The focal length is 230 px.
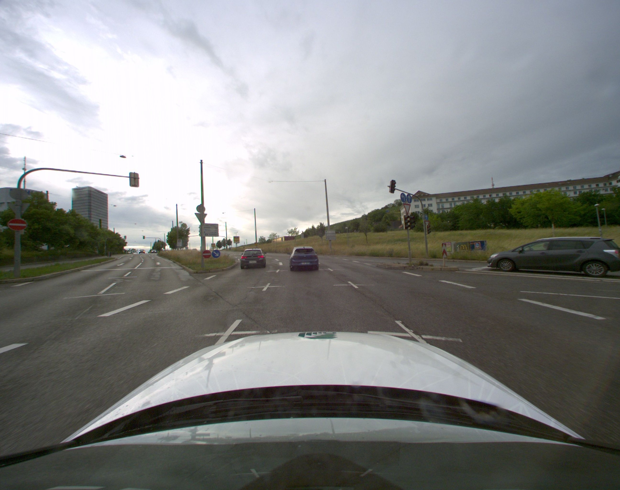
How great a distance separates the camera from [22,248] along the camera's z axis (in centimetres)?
3307

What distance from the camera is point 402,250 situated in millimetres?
25667

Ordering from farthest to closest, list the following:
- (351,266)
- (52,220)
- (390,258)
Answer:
(52,220) > (390,258) > (351,266)

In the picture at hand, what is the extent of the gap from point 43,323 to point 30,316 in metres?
0.96

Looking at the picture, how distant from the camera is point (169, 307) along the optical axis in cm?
627

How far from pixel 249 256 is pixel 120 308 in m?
9.79

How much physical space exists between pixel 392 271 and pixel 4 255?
4372 cm

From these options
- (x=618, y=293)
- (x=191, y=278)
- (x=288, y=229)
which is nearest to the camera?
(x=618, y=293)

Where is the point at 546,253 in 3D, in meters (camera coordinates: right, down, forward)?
(10.44, 0.44, 10.41)

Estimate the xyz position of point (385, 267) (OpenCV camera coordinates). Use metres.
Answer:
(4.30, 1.39, 13.91)

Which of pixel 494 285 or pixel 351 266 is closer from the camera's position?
pixel 494 285

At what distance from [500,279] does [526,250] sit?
13.0 feet

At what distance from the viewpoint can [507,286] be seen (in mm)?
7326

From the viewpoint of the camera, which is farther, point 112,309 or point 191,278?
point 191,278

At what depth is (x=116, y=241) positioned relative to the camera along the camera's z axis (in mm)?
78560

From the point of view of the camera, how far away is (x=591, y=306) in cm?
480

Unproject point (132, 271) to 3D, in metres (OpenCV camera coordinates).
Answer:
(-13.19, 1.99, 16.82)

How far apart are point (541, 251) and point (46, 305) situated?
18.5 meters

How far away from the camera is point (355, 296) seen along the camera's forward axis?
690 cm

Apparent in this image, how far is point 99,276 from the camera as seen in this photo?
43.6ft

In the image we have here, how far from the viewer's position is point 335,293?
7.26m

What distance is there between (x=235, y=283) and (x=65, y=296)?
5482mm

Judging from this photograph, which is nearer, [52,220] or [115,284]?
[115,284]
